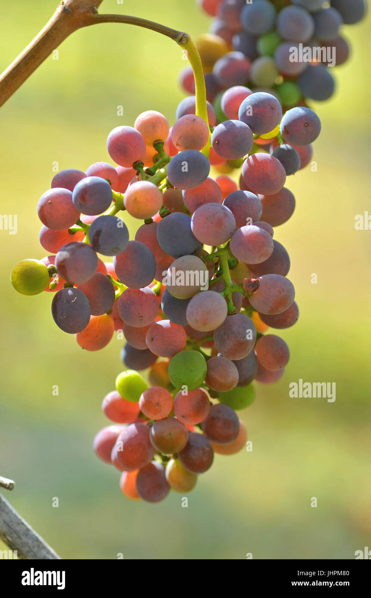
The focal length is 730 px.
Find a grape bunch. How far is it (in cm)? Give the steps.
Location: (176, 279)
Endpoints: (148, 500), (193, 97)
Apparent size = sqrt((193 - 148)**2 + (500 - 97)**2) = 406 px
True size ~ 15.4 cm
Distance = focal length * true size / apparent size = 730 * 15.4 / 406 = 27.7 cm
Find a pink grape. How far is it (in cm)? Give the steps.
Location: (272, 294)
Endpoints: (254, 308), (291, 282)
Apparent size = sqrt((291 - 254)**2 + (308 - 282)**2) = 45 px
True size ~ 1.7 cm
Distance = focal length * true size / apparent size = 730 * 1.7 / 45 = 27.6 cm
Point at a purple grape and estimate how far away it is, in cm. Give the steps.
Location: (70, 310)
Endpoints: (66, 288), (75, 334)
Apparent size = sqrt((75 - 66)**2 + (334 - 288)**2) = 47 px
True size ~ 1.7 cm
Distance = focal length * true size / apparent size = 730 * 1.7 / 47 = 26.4 cm
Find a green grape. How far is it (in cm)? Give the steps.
Location: (188, 369)
Endpoints: (177, 387), (197, 351)
Apparent size = sqrt((197 - 177)**2 + (387 - 351)**2) = 41 px
True size ~ 1.6 cm
Distance = focal length * true size / apparent size = 730 * 1.6 / 41 = 28.5 cm
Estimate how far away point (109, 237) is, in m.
0.25
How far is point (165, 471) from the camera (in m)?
0.32
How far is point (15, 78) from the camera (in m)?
0.26
